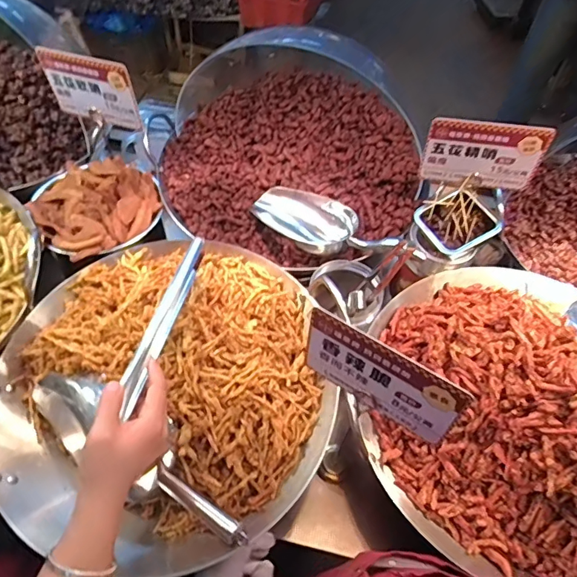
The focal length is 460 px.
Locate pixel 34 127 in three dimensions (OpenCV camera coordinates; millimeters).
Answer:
(-394, -250, 718)

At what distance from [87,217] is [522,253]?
0.607 m

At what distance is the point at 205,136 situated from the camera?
0.728 m

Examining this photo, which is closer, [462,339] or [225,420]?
[225,420]

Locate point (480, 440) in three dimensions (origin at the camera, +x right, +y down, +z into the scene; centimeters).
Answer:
(19.8, 15.7, 47.6)

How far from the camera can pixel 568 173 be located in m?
0.666

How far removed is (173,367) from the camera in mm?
500

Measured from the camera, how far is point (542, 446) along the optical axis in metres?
0.443

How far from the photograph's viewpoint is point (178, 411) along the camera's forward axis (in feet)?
1.582

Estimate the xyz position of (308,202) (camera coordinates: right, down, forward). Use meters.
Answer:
(0.030, -0.129, 0.694)

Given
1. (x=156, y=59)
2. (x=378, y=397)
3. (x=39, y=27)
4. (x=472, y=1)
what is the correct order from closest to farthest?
(x=378, y=397) < (x=39, y=27) < (x=472, y=1) < (x=156, y=59)

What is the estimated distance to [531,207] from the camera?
0.678 metres

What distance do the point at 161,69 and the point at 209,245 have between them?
1709 millimetres

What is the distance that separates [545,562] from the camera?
43.2 cm

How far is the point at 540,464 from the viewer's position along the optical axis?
17.37 inches

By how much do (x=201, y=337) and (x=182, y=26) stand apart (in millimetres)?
1778

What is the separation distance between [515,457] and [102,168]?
65.7 centimetres

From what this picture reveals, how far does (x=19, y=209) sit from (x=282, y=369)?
1.381ft

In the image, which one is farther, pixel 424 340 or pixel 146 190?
pixel 146 190

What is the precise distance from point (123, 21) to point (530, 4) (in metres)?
1.502

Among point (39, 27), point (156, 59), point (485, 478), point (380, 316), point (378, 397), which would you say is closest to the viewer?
point (378, 397)

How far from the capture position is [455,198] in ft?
2.074
